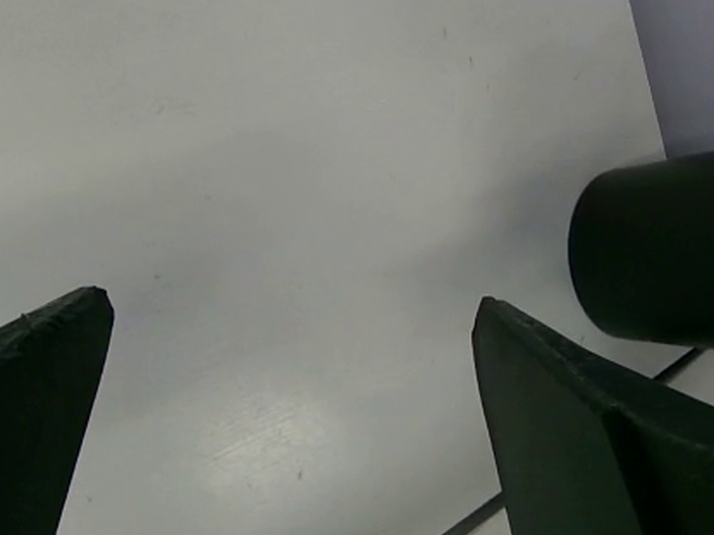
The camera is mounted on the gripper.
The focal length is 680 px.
[INFO] the point at (207, 429) depth (from camera): 44.7 centimetres
[INFO] camera depth of the point at (367, 458): 52.1 centimetres
[INFO] the point at (315, 145) distance from viewpoint: 49.8 centimetres
[INFO] depth reading for the point at (183, 305): 43.8 centimetres
[INFO] depth at the point at (272, 250): 47.6 centimetres
[INFO] sensor-to-point at (661, 455) distance: 7.2 centimetres
[INFO] distance from camera to the point at (138, 209): 42.1 centimetres
[INFO] real distance the point at (315, 145) to the point at (367, 458): 23.9 centimetres
